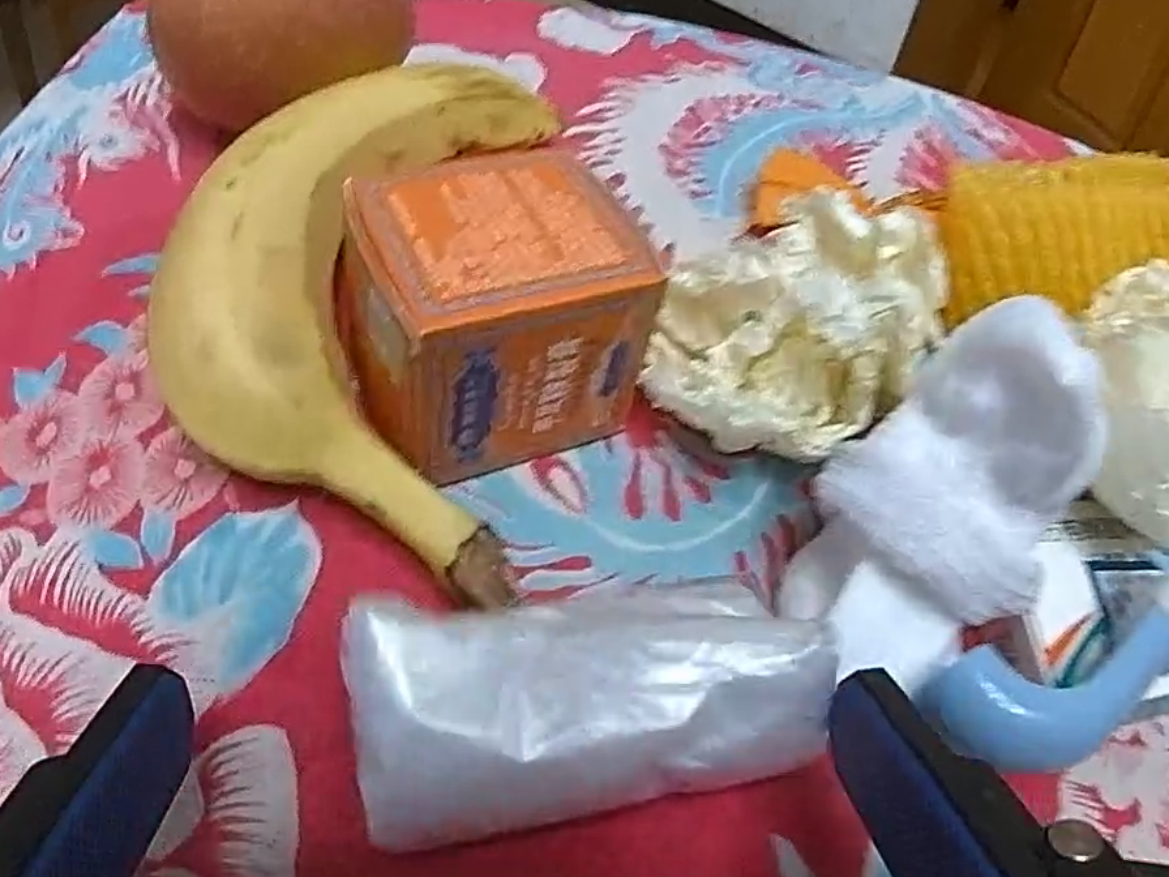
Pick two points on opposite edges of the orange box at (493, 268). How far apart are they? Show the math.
Actual size ≈ 6.1 cm
Edges: (467, 156), (538, 457)
Size in the image = √((538 - 467)² + (457 - 156)²) = 309 px
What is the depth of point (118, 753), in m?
0.086
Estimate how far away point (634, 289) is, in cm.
13.4
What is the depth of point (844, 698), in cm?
10.8
